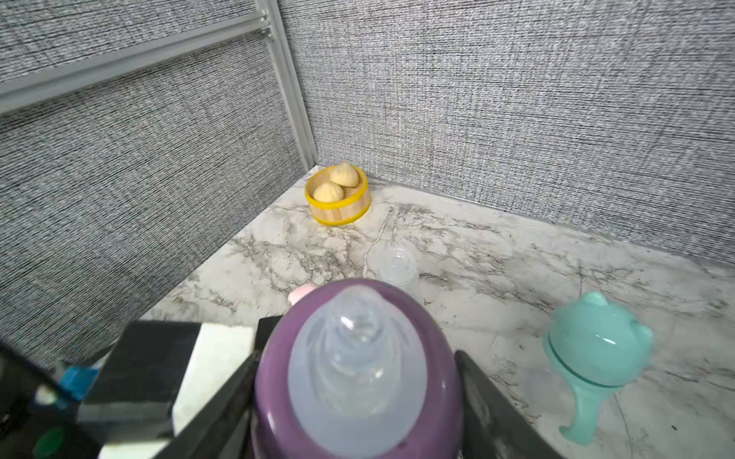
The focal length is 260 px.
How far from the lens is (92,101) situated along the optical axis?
1.504 feet

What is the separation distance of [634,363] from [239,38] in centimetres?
85.8

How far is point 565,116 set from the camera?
0.441 meters

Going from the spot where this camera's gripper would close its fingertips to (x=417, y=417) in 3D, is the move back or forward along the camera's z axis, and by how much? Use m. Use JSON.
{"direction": "back", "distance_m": 0.024}

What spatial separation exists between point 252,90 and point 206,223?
351 millimetres

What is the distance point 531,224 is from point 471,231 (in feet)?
0.412

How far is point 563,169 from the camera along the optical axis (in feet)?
1.579

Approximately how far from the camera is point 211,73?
0.603 meters

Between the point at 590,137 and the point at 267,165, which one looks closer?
the point at 590,137

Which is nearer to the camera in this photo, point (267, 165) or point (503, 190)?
point (503, 190)

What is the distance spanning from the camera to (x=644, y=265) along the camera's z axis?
44.9 centimetres

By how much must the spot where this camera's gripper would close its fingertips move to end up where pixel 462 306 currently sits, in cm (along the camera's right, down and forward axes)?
(18.1, 8.6, 35.3)

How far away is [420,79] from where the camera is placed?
0.568 m

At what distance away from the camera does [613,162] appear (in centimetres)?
43.2

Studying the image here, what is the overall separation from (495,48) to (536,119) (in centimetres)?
14.2

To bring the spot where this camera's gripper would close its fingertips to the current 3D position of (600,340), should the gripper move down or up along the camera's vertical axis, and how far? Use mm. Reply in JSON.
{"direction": "down", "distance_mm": 47}

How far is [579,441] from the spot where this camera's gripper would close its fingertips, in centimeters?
30.2

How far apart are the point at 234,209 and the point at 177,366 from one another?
70.9 cm

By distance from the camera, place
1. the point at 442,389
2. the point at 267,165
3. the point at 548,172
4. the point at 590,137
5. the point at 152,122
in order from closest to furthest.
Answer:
the point at 442,389 < the point at 590,137 < the point at 548,172 < the point at 152,122 < the point at 267,165

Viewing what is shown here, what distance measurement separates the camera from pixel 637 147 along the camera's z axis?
0.403 metres

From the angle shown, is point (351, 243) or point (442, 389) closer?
point (442, 389)

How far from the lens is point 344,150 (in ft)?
2.699

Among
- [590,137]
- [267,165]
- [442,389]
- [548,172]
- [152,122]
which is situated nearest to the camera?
[442,389]

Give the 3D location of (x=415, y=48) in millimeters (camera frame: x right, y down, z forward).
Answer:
(121, -341, 539)

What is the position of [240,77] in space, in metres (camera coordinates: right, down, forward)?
(-0.300, -0.347, 0.658)

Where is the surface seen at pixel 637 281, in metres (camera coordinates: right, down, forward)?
(0.470, 0.093, 0.431)

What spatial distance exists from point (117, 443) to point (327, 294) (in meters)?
0.083
